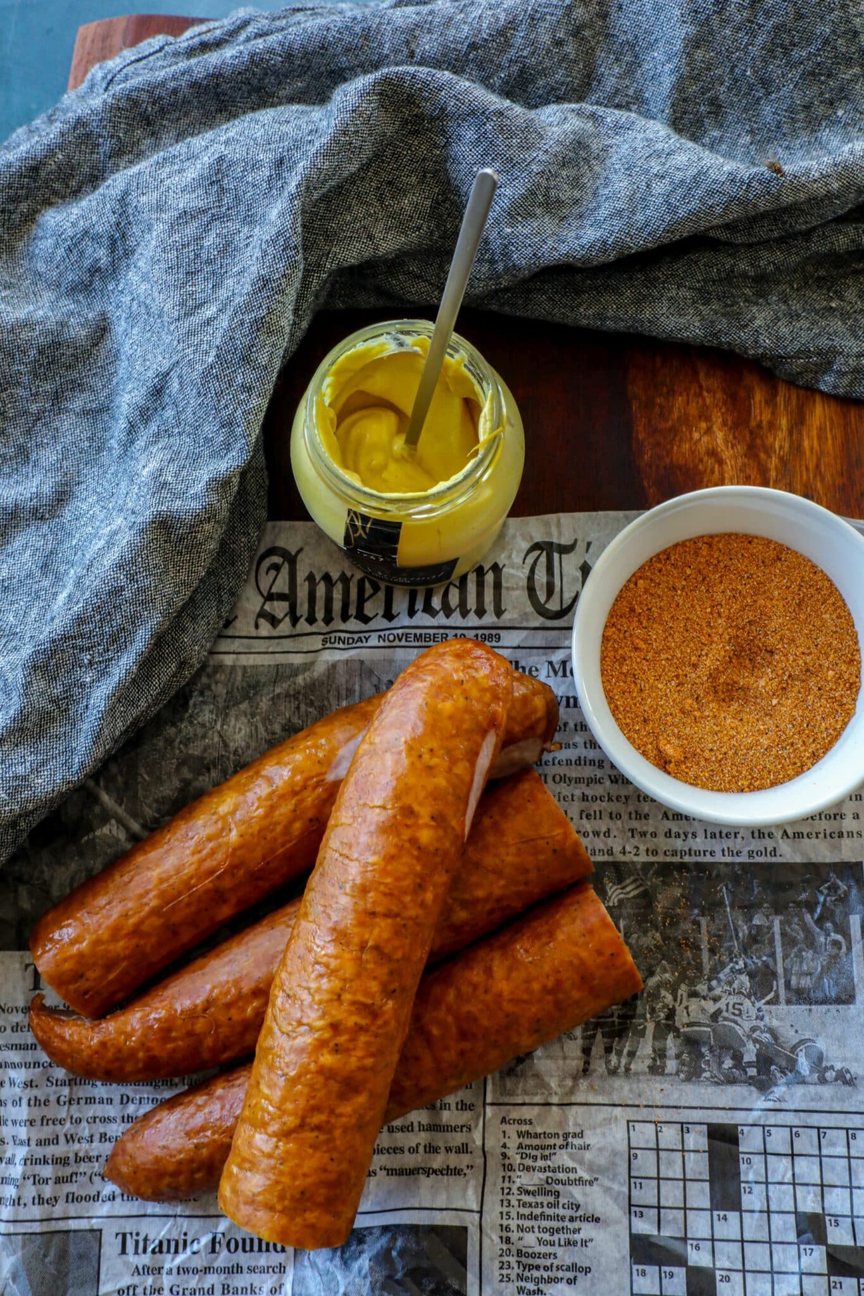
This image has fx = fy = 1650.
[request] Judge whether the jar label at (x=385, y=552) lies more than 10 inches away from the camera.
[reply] yes
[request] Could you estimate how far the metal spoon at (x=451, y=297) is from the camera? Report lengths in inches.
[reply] about 17 inches
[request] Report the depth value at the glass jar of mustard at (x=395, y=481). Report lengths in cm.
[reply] about 47 centimetres
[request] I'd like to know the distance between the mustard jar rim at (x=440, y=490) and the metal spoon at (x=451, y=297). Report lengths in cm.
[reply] about 5 centimetres
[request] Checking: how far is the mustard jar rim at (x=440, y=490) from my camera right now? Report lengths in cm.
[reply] about 45 centimetres
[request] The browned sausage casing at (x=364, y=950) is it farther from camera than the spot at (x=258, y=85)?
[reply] no
